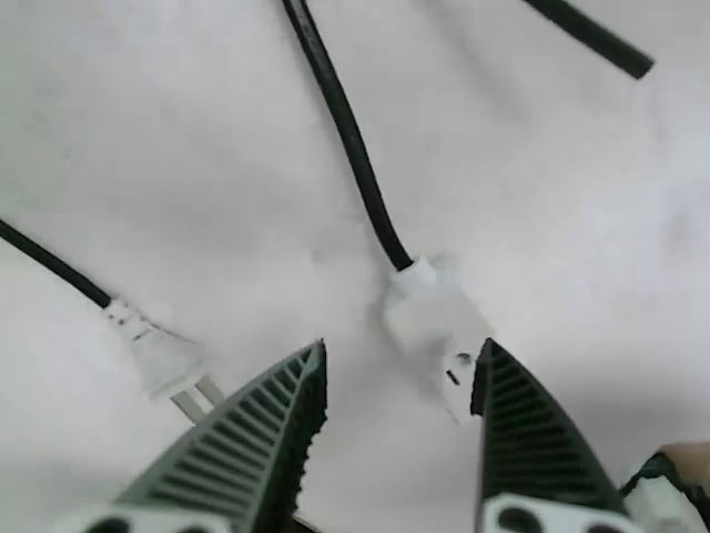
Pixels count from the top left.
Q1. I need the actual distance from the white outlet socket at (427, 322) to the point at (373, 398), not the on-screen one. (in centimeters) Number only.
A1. 4.3

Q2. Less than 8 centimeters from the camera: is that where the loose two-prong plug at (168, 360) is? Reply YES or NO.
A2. NO

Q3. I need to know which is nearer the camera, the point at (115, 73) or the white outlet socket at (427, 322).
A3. point at (115, 73)

